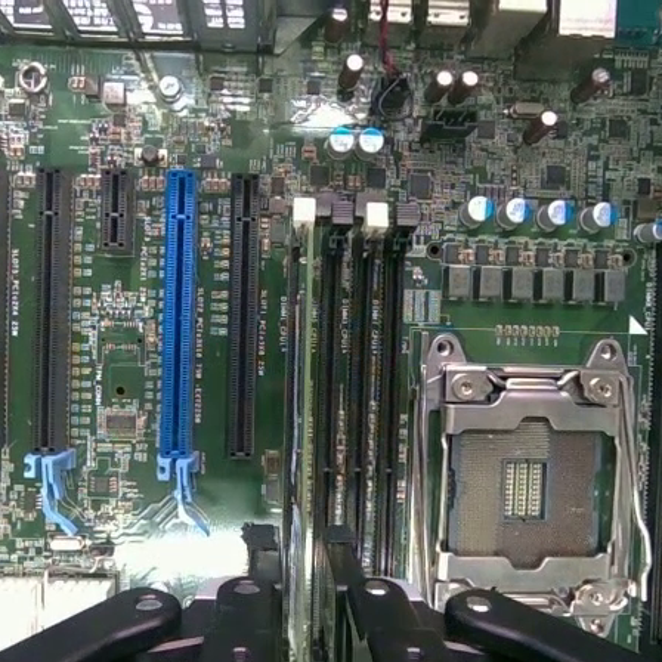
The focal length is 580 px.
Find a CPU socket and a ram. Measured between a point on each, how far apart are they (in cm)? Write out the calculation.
CPU socket: pixel (529, 473), depth: about 19.5 cm
Ram: pixel (303, 401), depth: about 18.6 cm
Difference across the image: about 8.0 cm
Depth difference = 19.5 - 18.6 = 0.9 cm
Total distance = sqrt(difference across the image^2 + depth difference^2) = sqrt(8.0^2 + 0.9^2) = 8.1 cm
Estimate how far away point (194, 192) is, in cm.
18.4
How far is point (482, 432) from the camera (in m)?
0.193
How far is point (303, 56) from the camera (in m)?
0.192
